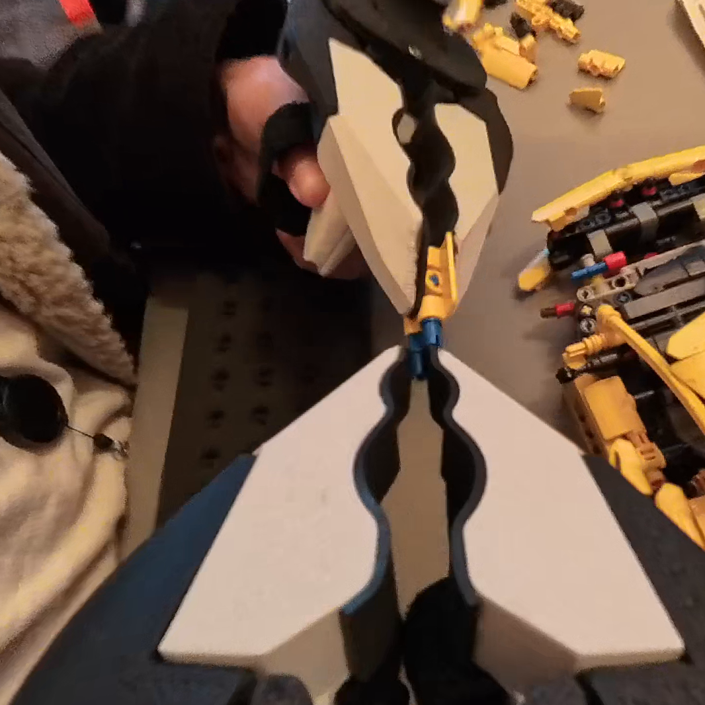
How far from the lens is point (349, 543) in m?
0.076

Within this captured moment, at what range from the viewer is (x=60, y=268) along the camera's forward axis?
0.255 m

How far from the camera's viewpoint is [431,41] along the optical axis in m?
0.219

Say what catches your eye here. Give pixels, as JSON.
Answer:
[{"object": "short blue pin", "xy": [424, 342]}]

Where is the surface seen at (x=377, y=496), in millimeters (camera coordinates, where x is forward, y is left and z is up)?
(101, -6, -28)

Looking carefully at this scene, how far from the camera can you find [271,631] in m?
0.065

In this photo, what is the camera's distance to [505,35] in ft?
1.207

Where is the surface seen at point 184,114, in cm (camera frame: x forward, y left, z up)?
(27.4, 7.3, 10.7)

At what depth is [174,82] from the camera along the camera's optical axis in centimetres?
27.3

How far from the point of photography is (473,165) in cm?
18.9

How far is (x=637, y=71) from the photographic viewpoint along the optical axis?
316 mm
